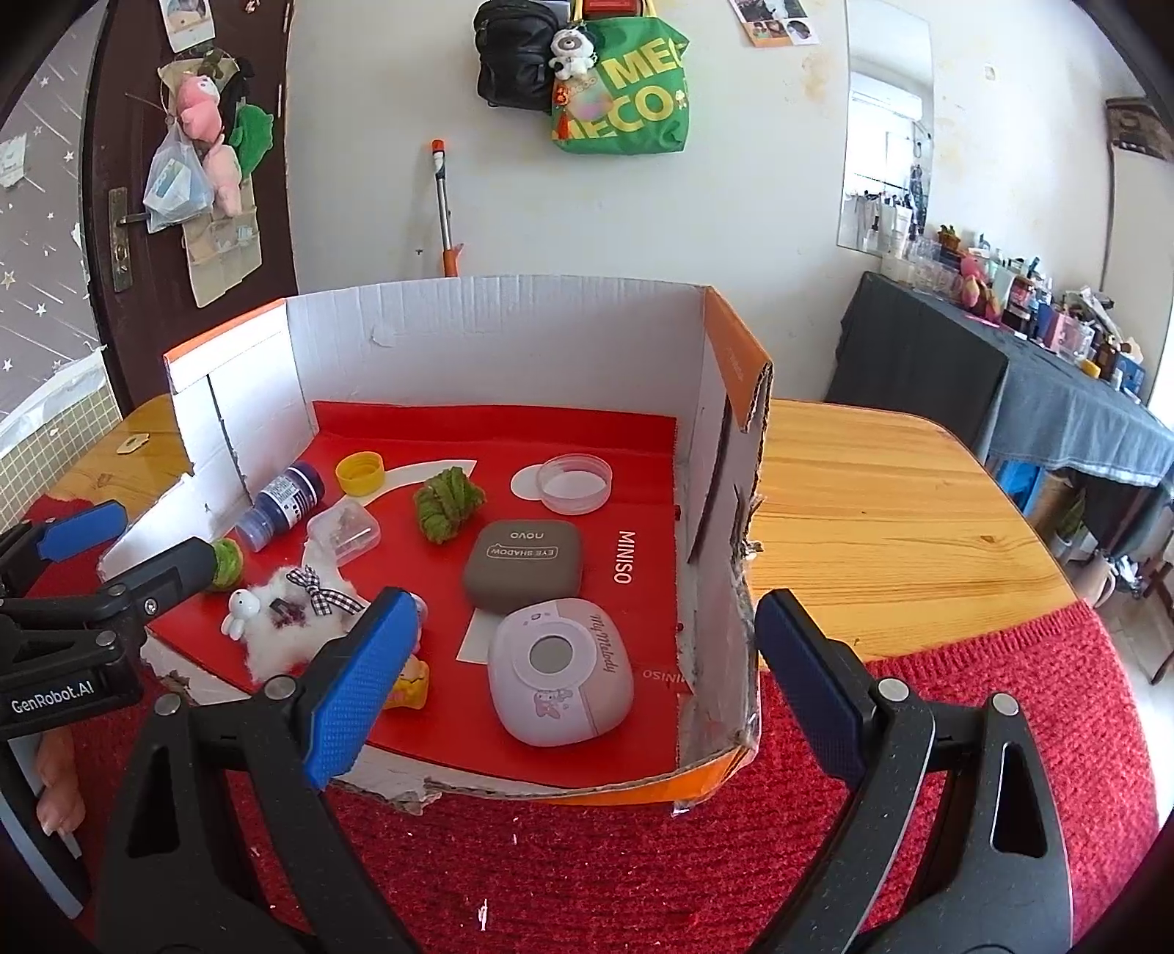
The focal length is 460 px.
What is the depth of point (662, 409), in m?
0.229
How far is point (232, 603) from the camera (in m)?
0.134
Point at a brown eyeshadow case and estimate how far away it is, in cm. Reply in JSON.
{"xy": [523, 566], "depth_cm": 16.9}
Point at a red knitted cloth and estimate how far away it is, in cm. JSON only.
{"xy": [588, 867], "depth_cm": 10.3}
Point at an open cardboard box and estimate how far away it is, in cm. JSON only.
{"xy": [492, 331], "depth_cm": 21.9}
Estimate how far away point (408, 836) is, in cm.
10.5
